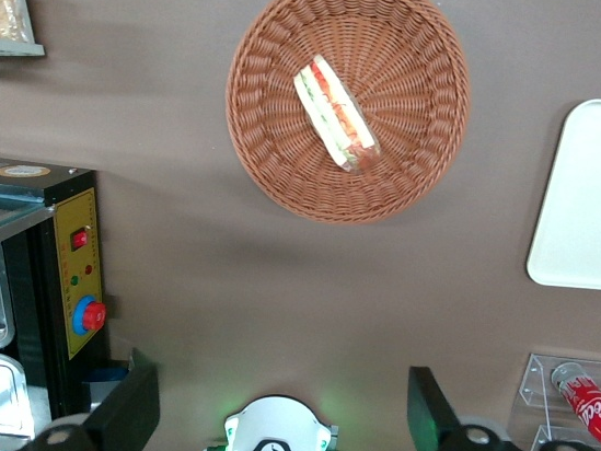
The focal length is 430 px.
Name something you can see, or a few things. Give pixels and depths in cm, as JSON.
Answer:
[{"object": "basket", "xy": [282, 160], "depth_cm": 58.8}, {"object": "red bottles", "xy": [591, 406], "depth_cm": 58.4}, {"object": "sandwich", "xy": [337, 113], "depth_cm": 48.1}]

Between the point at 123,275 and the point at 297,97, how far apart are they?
39.1 centimetres

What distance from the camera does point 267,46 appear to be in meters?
0.53

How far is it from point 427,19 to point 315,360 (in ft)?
1.73

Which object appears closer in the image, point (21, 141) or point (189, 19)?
point (189, 19)

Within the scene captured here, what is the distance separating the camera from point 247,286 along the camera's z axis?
0.67 metres

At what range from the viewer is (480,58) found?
53.6cm

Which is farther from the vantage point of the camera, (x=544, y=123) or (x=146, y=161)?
(x=146, y=161)

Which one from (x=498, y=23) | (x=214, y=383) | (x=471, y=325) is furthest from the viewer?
(x=214, y=383)

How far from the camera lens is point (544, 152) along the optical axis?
56.5 cm

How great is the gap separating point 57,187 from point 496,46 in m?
0.58

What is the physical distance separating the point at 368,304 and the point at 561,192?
1.054ft

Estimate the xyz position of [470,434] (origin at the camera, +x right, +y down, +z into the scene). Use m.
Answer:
(0.042, 0.052, 0.102)

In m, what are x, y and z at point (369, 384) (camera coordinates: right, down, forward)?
(0.118, 0.272, 0.713)

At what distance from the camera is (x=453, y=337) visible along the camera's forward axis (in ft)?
2.19

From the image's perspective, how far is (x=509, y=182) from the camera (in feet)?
1.91

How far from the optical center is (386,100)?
54.7cm

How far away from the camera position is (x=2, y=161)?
61.9 cm
